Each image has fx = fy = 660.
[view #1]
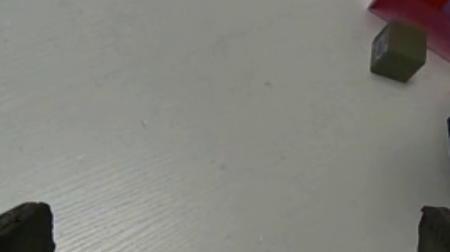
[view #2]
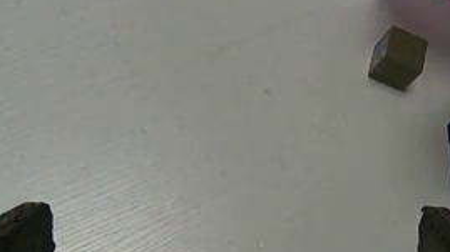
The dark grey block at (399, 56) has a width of 38 mm.
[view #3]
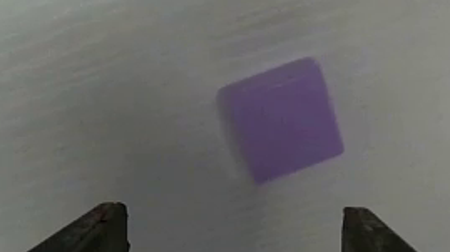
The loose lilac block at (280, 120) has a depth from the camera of 200 mm.
